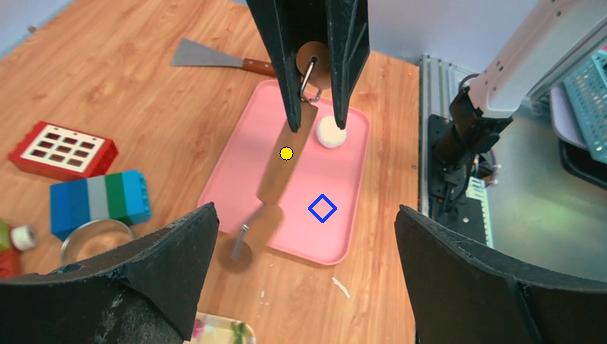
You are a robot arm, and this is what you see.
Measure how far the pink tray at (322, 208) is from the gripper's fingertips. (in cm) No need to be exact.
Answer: roughly 33 centimetres
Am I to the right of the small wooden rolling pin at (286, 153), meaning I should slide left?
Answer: yes
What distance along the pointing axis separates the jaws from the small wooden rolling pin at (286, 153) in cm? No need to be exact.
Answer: roughly 7 centimetres
